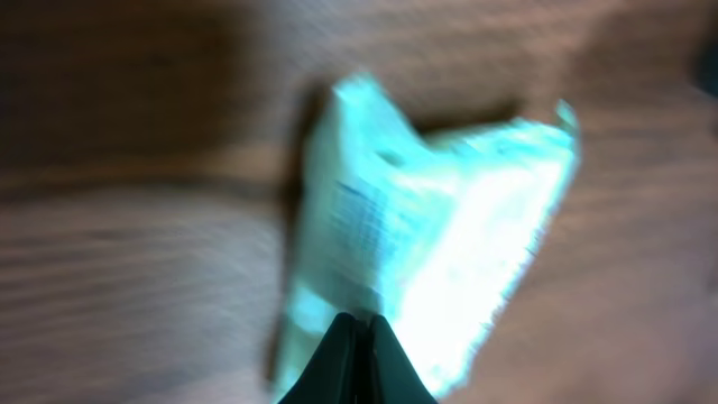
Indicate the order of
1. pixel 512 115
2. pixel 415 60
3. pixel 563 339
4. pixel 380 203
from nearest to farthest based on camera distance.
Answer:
pixel 380 203, pixel 415 60, pixel 512 115, pixel 563 339

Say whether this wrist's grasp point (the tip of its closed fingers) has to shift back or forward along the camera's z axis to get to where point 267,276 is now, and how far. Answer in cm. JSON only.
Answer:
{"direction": "forward", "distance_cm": 1.9}

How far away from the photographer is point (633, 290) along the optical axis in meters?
0.20

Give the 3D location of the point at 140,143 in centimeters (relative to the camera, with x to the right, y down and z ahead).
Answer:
(-5.1, -1.4, 8.5)

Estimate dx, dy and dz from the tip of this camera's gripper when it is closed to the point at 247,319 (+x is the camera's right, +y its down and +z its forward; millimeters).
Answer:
(-36, 4, 24)

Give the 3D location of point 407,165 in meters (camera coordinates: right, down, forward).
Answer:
(0.010, -0.008, 0.076)

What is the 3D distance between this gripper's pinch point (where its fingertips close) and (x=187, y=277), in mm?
51

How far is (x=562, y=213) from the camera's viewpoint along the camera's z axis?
0.15m

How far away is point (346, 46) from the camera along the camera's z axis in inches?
3.59

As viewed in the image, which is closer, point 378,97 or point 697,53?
point 378,97

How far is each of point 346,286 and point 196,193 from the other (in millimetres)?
46

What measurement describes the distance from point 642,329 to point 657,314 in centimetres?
1.3

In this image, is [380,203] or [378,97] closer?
[380,203]

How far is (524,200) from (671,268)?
18.0 cm

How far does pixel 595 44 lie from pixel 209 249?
0.448 feet

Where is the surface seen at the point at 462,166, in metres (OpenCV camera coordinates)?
(0.023, -0.008, 0.081)

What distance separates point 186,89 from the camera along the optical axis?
0.273ft

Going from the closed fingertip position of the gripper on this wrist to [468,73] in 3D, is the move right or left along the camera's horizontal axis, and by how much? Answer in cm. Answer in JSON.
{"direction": "right", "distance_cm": 3.3}

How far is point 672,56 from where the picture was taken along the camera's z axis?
0.433ft

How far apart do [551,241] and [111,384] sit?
0.561 ft

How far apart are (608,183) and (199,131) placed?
0.16 metres

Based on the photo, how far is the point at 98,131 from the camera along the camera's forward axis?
81 millimetres

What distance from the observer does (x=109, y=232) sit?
0.300 ft

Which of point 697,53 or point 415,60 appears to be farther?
point 697,53

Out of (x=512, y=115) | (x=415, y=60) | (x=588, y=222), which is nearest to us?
(x=415, y=60)

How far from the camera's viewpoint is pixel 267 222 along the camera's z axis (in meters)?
0.11

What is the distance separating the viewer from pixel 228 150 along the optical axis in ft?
0.30
